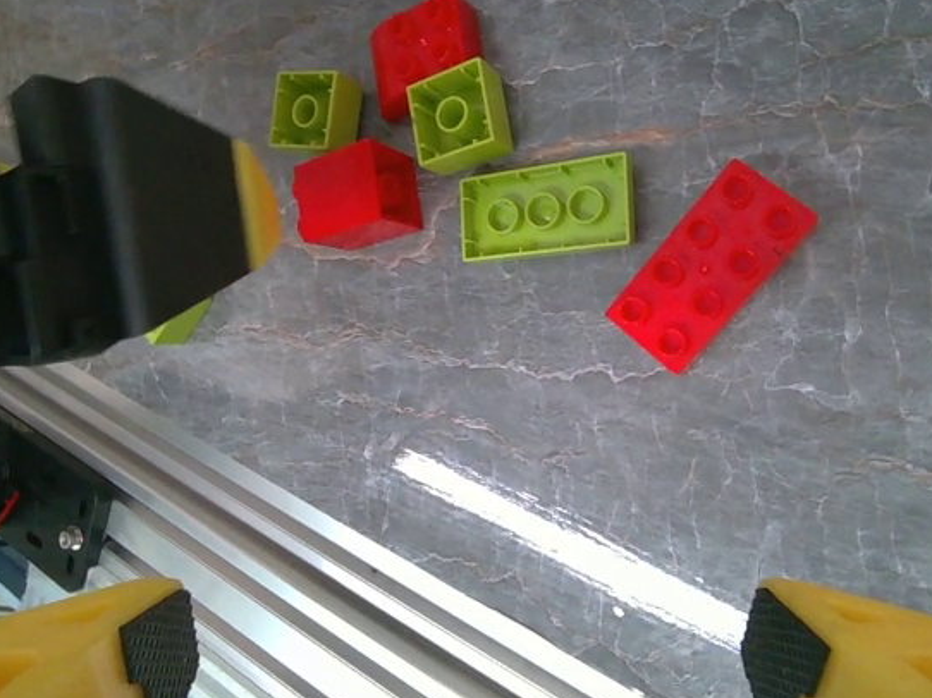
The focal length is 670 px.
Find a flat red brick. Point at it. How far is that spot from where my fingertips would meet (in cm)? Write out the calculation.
Where the fingertips would meet: pixel (468, 609), depth: about 9.3 cm
Flat red brick: pixel (714, 267), depth: about 21.0 cm
Ahead = object depth - fingertip depth = 21.0 - 9.3 = 11.7 cm
Right of the fingertips: about 7.7 cm
Down from the fingertips: about -6.3 cm
Straight-line distance = sqrt(ahead^2 + right^2 + down^2) = sqrt(11.7^2 + 7.7^2 + (-6.3)^2) = 15.4 cm
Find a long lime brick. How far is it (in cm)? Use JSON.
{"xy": [547, 210], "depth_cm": 24.6}
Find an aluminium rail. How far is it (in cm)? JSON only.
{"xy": [306, 585], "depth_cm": 31.3}
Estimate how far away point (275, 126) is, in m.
0.28
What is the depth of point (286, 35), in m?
0.31
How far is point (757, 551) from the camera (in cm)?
22.3
